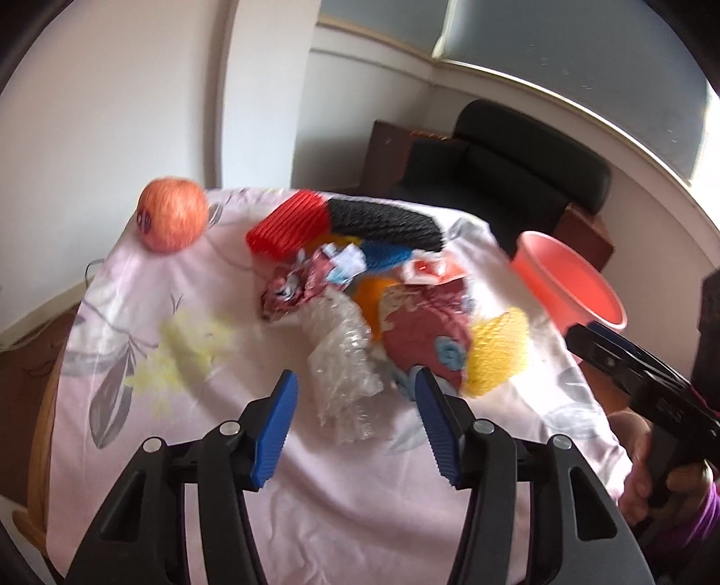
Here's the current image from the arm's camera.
I'd like to know the distance between the spot at (477, 151) and the spot at (472, 414). (in meters) Digits only.
Answer: 1.328
How far do you reckon the spot at (394, 84) is from the spot at (410, 240)? (in meters) Digits only.
Answer: 1.461
Find the distance between the spot at (472, 414) and the camera. (in meters) Digits only.
Answer: 0.082
